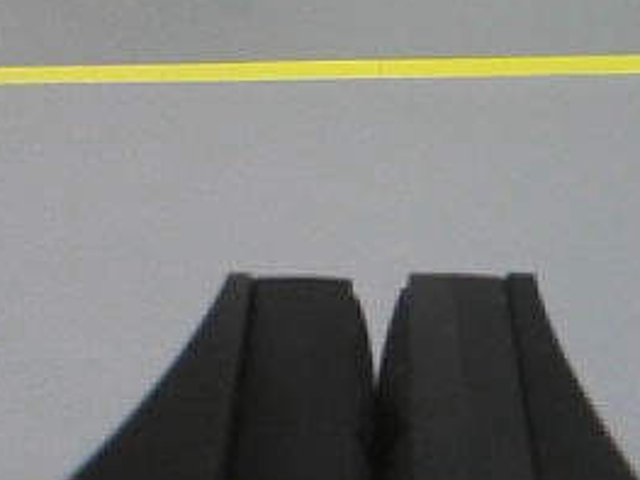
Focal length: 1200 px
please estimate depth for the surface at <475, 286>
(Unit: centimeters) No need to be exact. I'd say 15 cm.
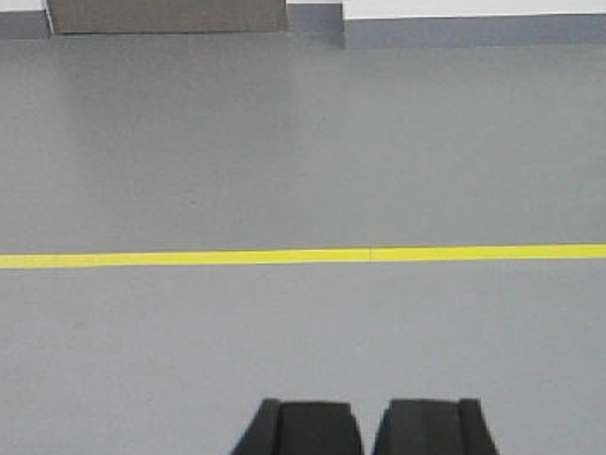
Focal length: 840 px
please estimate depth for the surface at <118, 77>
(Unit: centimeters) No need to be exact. I'd say 295 cm.
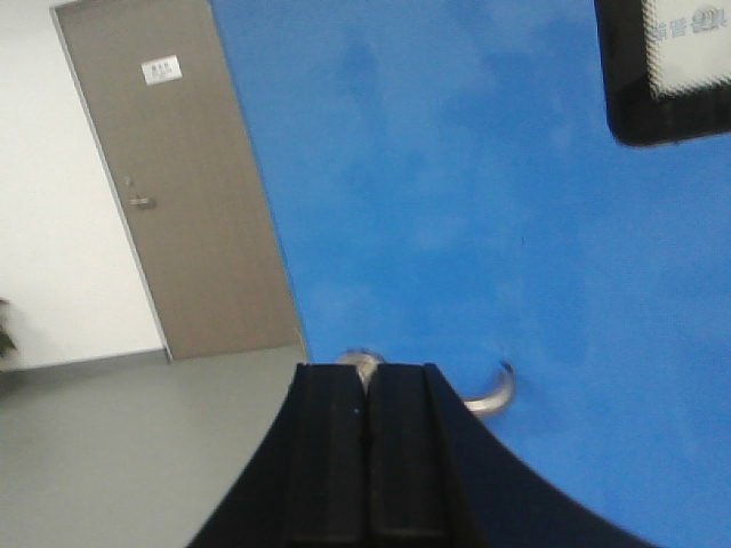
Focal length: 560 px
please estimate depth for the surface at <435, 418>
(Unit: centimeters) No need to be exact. I'd say 10 cm.
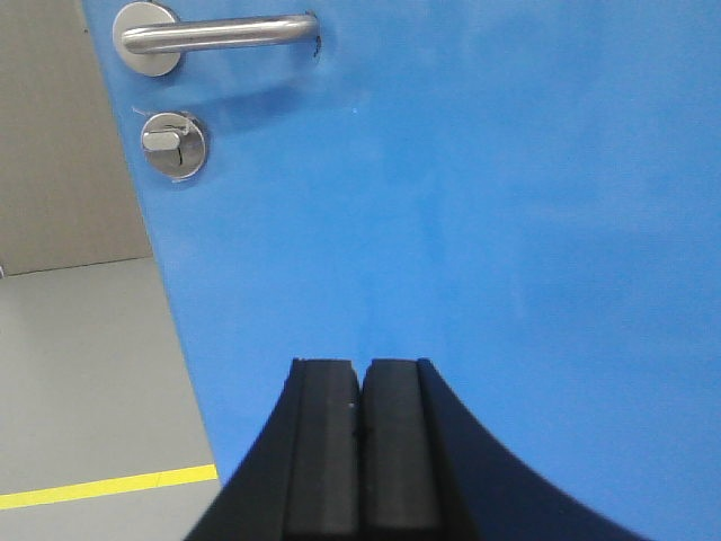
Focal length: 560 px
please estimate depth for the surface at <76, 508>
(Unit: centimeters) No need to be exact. I'd say 142 cm.
